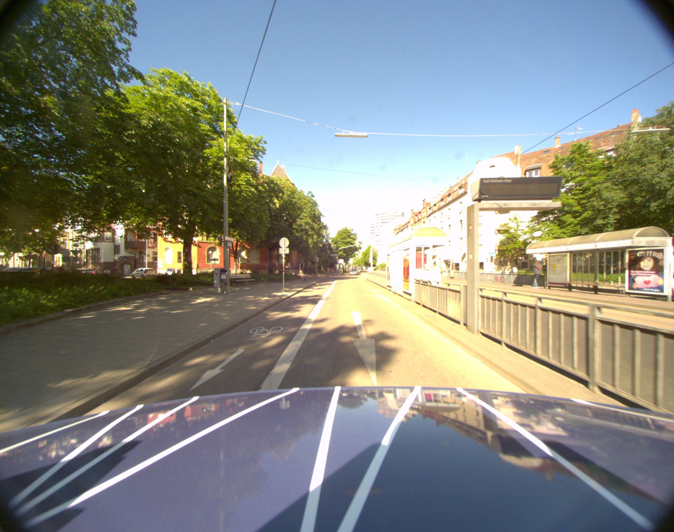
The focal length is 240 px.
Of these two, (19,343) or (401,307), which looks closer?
(19,343)

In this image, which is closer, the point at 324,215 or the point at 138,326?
the point at 138,326

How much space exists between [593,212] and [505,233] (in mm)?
18336

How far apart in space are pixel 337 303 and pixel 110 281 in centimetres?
1067

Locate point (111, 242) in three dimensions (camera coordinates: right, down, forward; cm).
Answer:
(-4332, -496, 4515)

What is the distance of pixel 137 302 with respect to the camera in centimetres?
935

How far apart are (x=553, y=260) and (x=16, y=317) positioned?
21.7m

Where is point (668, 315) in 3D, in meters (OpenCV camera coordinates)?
(10.63, 1.51, 7.63)

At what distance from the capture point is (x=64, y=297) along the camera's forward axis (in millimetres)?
7065

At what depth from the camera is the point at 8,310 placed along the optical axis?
207 inches

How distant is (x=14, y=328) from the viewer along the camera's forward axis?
506 centimetres

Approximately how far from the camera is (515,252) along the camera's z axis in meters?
38.8

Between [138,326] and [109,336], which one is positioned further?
[138,326]

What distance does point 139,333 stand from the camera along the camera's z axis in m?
5.52

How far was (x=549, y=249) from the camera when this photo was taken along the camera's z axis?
12707 millimetres

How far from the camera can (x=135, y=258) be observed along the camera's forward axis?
46.0 meters

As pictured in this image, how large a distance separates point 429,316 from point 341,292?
826 centimetres

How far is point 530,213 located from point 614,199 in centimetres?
2151

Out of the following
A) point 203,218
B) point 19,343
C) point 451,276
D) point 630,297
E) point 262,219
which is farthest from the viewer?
point 451,276

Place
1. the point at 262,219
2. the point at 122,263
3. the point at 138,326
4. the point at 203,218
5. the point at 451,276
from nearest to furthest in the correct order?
the point at 138,326
the point at 203,218
the point at 262,219
the point at 451,276
the point at 122,263

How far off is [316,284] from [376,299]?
12.8m

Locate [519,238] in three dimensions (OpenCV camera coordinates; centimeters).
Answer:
(2708, -449, 3541)

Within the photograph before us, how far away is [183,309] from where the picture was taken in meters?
8.32
